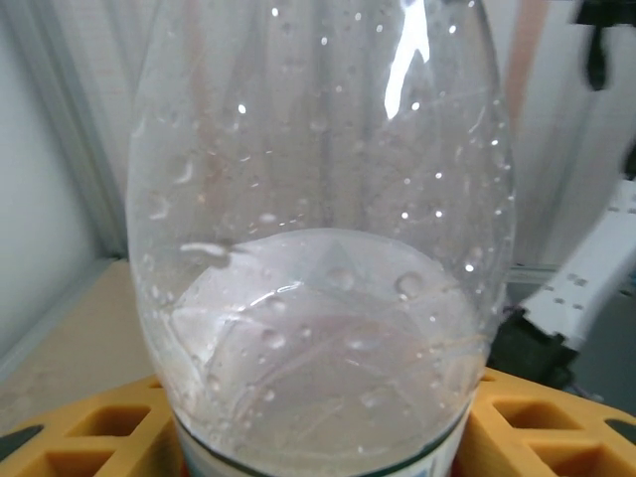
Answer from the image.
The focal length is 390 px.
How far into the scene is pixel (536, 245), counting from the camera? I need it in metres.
0.739 metres, roughly.
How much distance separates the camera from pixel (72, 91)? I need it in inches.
27.5 inches from the camera.
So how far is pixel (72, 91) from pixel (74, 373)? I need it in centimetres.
Close to 49.0 centimetres.
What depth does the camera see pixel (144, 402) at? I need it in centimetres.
The depth is 7.2 centimetres.
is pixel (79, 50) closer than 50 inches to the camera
Yep
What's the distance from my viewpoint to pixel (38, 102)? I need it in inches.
28.6 inches, roughly.
